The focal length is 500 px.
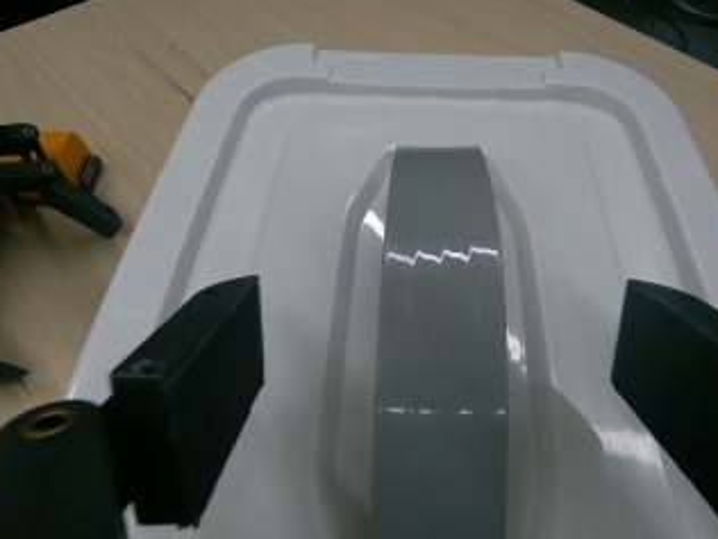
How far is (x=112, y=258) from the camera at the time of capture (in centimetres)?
30.2

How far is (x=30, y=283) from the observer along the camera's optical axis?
29.7 centimetres

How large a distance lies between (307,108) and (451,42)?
27.1 centimetres

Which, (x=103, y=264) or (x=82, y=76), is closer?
(x=103, y=264)

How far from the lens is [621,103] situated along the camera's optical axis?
0.554 ft

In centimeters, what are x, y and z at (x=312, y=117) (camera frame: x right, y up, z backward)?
(-1.7, 5.7, -18.5)

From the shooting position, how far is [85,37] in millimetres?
430

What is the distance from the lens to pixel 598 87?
17.2 centimetres

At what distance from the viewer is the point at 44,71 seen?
0.41 metres

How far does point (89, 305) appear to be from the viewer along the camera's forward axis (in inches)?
11.21

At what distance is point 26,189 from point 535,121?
0.27 metres

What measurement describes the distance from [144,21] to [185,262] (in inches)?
15.20

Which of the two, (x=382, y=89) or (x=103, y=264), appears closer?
(x=382, y=89)

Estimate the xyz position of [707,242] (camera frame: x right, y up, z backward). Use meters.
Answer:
(0.101, 0.008, -0.135)

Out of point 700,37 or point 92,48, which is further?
point 700,37

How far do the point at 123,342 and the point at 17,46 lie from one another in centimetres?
44.0

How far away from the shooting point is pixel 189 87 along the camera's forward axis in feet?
1.27

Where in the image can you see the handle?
(444,224)
